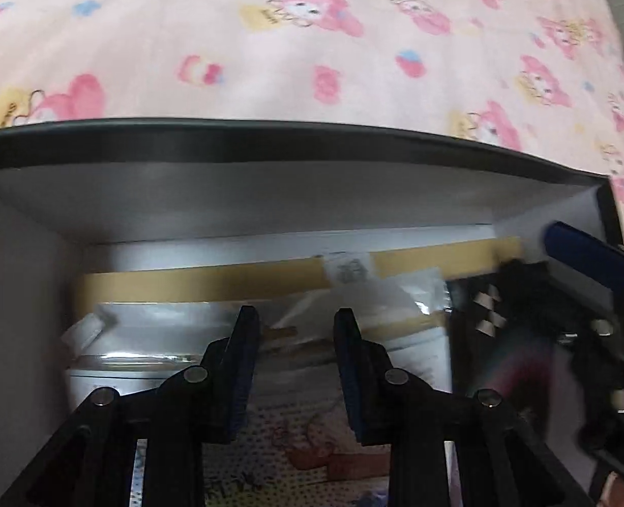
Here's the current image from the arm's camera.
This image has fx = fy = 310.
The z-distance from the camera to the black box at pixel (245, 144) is 62 millimetres.
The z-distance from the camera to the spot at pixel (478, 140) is 223 millimetres.
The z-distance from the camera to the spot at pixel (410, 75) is 216 millimetres.
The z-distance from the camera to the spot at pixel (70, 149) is 49 millimetres.
